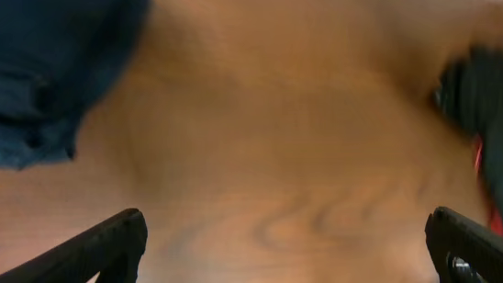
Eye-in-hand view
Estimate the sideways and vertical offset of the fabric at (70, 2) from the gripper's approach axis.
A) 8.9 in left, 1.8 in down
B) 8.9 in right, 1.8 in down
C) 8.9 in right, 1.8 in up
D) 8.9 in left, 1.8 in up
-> D
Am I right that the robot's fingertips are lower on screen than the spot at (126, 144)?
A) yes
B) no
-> A
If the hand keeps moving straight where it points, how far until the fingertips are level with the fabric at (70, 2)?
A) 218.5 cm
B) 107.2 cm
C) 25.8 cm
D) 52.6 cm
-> C
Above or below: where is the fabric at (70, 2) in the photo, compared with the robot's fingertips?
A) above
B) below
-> A
